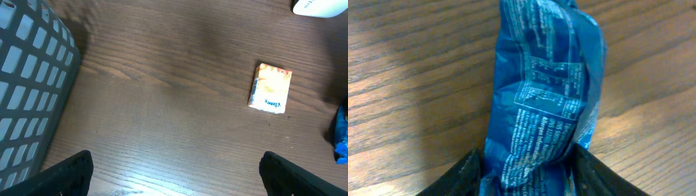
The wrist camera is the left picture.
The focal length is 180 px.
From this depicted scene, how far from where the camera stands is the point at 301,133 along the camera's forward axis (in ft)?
1.019

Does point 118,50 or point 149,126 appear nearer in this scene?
point 149,126

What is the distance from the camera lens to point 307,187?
63 millimetres

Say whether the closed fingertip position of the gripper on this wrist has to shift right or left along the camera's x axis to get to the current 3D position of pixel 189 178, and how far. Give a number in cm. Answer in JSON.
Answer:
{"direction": "right", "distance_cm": 2.4}

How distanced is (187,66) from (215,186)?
0.216m

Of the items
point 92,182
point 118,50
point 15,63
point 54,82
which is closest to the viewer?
point 15,63

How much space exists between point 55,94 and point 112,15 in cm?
18.4

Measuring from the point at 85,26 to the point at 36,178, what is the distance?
34.5 cm

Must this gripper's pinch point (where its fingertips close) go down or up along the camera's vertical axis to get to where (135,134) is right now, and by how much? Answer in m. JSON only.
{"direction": "down", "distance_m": 0.029}

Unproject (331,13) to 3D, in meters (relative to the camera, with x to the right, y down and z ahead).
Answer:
(0.292, -0.160, 0.329)

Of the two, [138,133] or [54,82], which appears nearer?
[54,82]

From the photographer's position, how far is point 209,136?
1.018 feet

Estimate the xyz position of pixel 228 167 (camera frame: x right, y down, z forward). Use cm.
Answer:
(9.0, 11.9, 30.3)

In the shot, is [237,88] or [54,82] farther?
[237,88]

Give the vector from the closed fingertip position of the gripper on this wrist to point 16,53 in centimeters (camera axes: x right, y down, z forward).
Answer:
(-15.9, -8.0, 8.1)

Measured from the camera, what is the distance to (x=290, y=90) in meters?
0.322

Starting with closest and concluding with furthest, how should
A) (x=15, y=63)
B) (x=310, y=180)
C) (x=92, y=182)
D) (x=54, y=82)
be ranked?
(x=310, y=180) → (x=15, y=63) → (x=54, y=82) → (x=92, y=182)

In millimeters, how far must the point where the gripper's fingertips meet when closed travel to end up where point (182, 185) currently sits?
234

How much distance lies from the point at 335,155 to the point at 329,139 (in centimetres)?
2.8

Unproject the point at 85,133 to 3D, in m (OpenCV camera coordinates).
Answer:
(-0.159, 0.061, 0.311)

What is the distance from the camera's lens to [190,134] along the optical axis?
31.1 centimetres

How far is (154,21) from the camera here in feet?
1.121

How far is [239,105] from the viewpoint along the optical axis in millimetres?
318

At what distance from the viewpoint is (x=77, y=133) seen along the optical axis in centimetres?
31.1

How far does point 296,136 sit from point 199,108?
0.584ft

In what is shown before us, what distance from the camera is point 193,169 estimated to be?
302 millimetres

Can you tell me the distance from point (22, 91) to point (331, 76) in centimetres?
48.2
